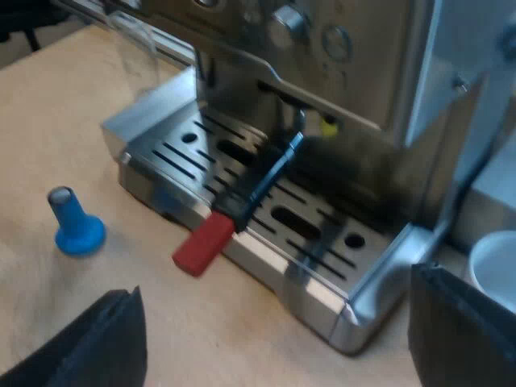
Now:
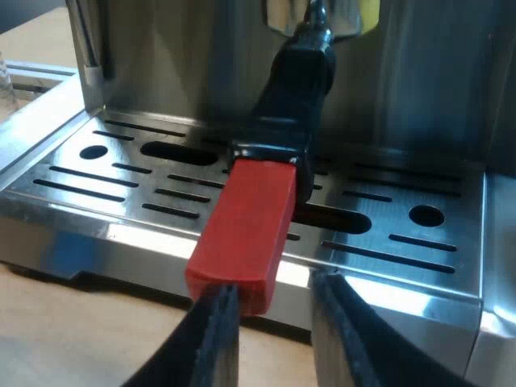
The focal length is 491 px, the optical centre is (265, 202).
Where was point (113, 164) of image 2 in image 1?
[197, 151]
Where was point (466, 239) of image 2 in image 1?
[365, 263]
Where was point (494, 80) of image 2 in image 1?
[425, 171]
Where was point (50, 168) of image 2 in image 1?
[163, 143]
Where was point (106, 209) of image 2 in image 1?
[184, 181]
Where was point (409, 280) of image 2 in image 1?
[318, 275]
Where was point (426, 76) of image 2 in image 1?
[387, 155]
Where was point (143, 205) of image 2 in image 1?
[204, 185]
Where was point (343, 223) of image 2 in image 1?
[305, 231]
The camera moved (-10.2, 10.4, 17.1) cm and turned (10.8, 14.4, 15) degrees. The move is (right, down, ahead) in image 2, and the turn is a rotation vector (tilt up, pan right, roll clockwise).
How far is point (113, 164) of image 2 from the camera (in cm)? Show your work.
In image 1: (197, 151)
Lens distortion: small
With the camera's turn undone = (197, 151) rotated by (-10.8, -14.4, -15) degrees = (65, 281)
Parallax in y = 281 - 164 = 117 px
Pixels from centre = 281 - 202 = 79 px
Depth = (focal length * move down - pixels from centre * move ahead) / parallax = (491 * 10.4 - 79 * 17.1) / 117 = (5106.4 - 1350.9) / 117 = 3755.5 / 117 = 32.1 cm
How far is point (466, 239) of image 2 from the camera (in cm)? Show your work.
In image 1: (365, 263)
Lens distortion: small
With the camera's turn undone = (365, 263) rotated by (-10.8, -14.4, -15) degrees = (267, 344)
Parallax in x = 267 - 466 = -199 px
Pixels from centre = 267 - 265 = 2 px
Depth = (focal length * move right - pixels from centre * move ahead) / parallax = (491 * (-10.2) - 2 * 17.1) / (-199) = (-5008.2 - 34.2) / (-199) = -5042.4 / (-199) = 25.3 cm
